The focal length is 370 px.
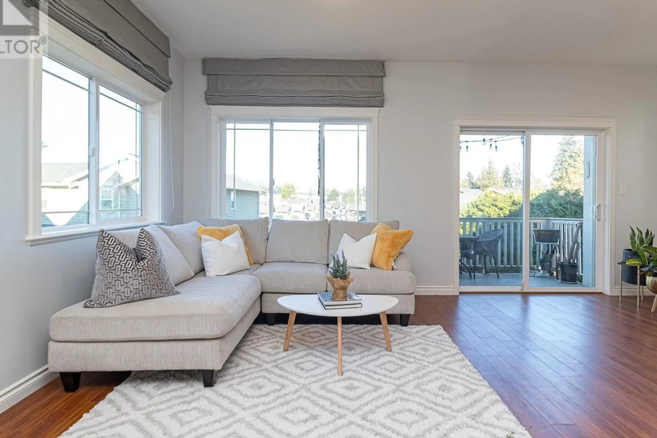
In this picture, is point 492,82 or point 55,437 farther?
point 492,82

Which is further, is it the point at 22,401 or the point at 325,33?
the point at 325,33

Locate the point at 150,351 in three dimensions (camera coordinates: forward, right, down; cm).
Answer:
(210, -96, 71)

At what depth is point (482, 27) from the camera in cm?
334

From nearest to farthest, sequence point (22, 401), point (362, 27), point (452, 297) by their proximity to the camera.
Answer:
point (22, 401) → point (362, 27) → point (452, 297)

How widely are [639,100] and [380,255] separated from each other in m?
3.77

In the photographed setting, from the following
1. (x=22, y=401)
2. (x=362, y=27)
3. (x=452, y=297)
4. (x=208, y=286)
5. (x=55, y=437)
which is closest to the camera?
(x=55, y=437)

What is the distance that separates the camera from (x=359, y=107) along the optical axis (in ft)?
14.1

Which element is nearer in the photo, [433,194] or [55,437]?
[55,437]

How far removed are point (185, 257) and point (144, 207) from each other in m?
1.04

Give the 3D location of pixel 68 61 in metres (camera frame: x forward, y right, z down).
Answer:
(2.56, -1.72, -1.05)

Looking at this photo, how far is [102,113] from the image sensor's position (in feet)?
10.0

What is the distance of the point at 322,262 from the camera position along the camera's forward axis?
3.83 m

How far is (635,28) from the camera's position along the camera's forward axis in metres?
3.27

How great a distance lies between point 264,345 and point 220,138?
8.85 feet

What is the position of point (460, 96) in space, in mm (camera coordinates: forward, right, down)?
(4316, 1571, -1446)

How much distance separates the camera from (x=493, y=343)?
279cm

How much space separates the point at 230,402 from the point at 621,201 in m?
4.79

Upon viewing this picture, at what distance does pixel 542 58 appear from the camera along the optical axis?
4040mm

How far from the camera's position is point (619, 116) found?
427 centimetres

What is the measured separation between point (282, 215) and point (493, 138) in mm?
2733

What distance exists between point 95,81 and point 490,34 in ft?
11.3

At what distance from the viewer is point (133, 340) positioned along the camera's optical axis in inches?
82.4
